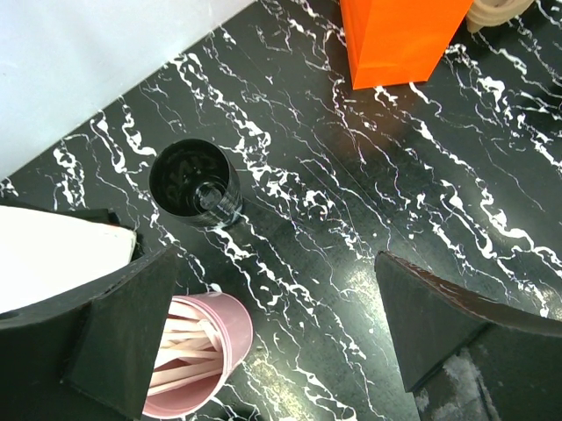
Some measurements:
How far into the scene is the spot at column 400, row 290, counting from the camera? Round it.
about 5 in
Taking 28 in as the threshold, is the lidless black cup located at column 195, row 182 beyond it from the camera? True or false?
false
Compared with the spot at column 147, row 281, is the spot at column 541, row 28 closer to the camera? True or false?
false
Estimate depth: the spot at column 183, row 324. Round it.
about 14 in
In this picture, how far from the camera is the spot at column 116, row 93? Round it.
about 21 in
